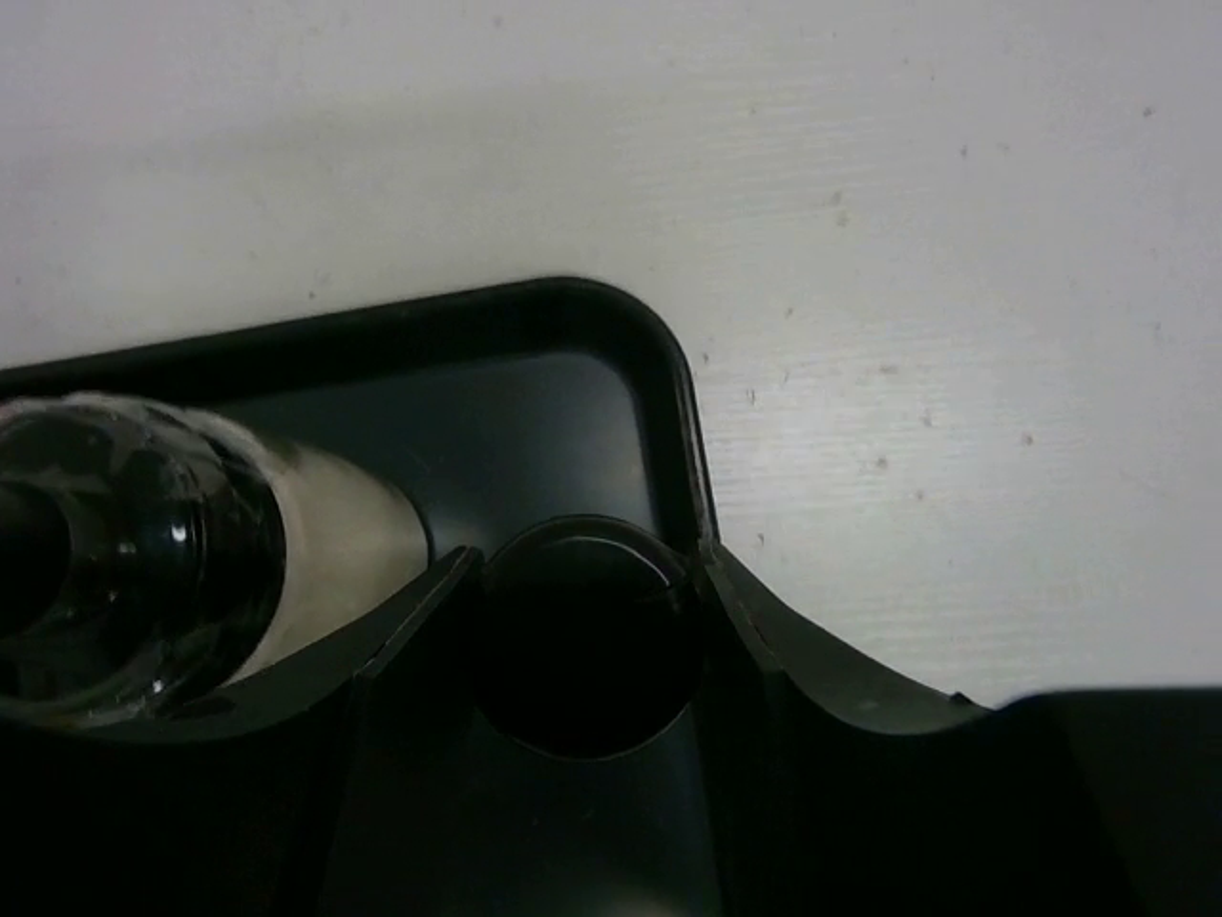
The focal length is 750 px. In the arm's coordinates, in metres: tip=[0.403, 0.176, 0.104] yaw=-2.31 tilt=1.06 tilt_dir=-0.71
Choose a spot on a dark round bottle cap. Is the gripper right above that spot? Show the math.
Dark round bottle cap: at (583, 640)
Spot straight below the gripper: (589, 562)
Gap right in the image ≈ 0.001 m
Gap up in the image ≈ -0.014 m
Image right, in the arm's axes = (cos(yaw), sin(yaw)) = (cos(-2.31), sin(-2.31)) = (-0.674, -0.739)
Image up, in the arm's axes = (-sin(yaw), cos(yaw)) = (0.739, -0.674)
Move = gap right × image right + gap up × image up = 0.001 × (-0.674, -0.739) + (-0.014) × (0.739, -0.674) = (-0.011, 0.009) m
New position = tip + move = (0.403, 0.176) + (-0.011, 0.009) = (0.392, 0.185) m
Length of the move = √((-0.011)² + 0.009²) = 0.014 m
Lined up (within 0.02 m)? 0.014 < 0.02, so yes
